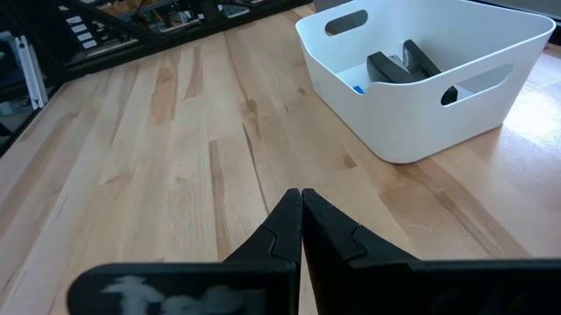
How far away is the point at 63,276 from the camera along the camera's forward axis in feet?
0.773

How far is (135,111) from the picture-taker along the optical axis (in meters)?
0.437

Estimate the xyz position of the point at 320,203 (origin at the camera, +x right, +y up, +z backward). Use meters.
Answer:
(0.013, -0.014, -0.090)

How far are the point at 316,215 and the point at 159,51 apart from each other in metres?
0.672

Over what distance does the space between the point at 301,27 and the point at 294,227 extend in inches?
11.75

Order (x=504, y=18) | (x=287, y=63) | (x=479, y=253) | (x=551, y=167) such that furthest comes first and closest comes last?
1. (x=287, y=63)
2. (x=504, y=18)
3. (x=551, y=167)
4. (x=479, y=253)

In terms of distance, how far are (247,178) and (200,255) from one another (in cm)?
8.2

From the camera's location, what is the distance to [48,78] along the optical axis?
0.607m

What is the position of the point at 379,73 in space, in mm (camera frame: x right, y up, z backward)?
(106, 88, -298)

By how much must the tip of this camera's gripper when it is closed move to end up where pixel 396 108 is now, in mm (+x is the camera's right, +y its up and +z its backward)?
(72, 54, -90)

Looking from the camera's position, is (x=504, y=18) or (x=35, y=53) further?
(x=35, y=53)

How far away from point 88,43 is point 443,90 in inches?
28.60

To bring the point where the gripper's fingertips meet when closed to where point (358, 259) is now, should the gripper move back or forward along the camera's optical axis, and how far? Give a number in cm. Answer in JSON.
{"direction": "back", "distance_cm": 5.0}

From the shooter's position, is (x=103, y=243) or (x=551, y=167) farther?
(x=103, y=243)

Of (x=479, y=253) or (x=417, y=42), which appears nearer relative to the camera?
(x=479, y=253)

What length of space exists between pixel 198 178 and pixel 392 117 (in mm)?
190

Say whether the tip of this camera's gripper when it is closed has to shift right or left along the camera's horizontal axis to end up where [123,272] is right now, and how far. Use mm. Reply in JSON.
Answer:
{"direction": "left", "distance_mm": 29}

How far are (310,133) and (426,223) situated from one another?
14.3 cm

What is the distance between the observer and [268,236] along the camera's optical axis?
0.226 feet

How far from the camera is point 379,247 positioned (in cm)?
6.4

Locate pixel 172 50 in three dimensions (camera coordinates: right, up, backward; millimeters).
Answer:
(-233, 236, -620)

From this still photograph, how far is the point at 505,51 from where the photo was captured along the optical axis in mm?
184

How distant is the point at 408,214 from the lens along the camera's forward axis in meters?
0.207

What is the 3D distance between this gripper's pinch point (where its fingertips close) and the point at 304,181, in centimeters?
14.4

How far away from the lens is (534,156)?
21.8 centimetres

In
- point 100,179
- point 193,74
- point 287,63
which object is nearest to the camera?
point 100,179

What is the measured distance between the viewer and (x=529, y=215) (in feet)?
0.610
